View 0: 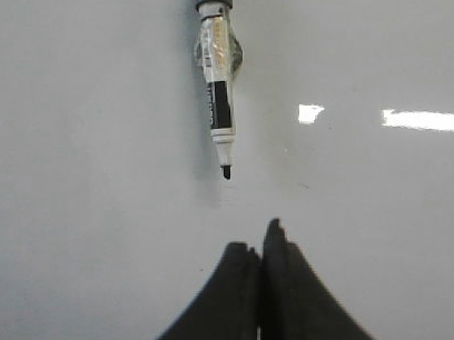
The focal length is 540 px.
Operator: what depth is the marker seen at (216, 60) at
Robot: About 32.5 centimeters.
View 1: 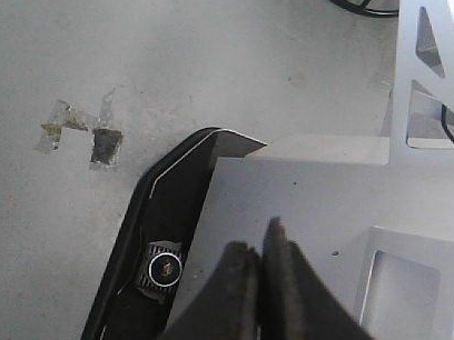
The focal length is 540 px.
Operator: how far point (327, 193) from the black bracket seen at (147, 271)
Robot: About 33.8 centimeters.
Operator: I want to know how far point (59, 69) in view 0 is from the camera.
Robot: About 35.9 centimeters.
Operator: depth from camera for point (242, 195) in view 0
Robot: About 35.5 centimeters.
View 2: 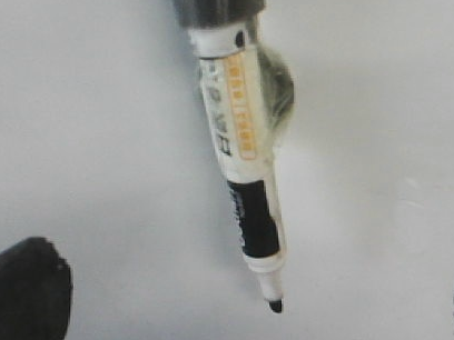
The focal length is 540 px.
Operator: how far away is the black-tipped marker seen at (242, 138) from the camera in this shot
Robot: About 15.5 centimeters.
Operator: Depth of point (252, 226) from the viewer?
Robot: About 17.4 centimeters.
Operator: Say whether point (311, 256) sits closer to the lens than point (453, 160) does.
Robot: No.
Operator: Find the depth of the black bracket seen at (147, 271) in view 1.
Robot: About 81.9 centimeters.
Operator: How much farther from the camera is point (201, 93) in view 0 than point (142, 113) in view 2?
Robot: 17.2 centimeters.
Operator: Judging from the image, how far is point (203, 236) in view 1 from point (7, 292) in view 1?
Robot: About 34.1 centimeters.
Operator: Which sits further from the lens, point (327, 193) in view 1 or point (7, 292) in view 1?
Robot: Point (7, 292) in view 1.
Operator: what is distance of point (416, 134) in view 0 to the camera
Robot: About 34.7 centimeters.
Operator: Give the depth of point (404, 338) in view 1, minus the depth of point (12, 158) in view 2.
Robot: 23.6 centimeters.
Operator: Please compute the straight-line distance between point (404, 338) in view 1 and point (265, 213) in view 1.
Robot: About 29.0 centimeters.
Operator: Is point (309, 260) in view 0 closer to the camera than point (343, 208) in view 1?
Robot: Yes.
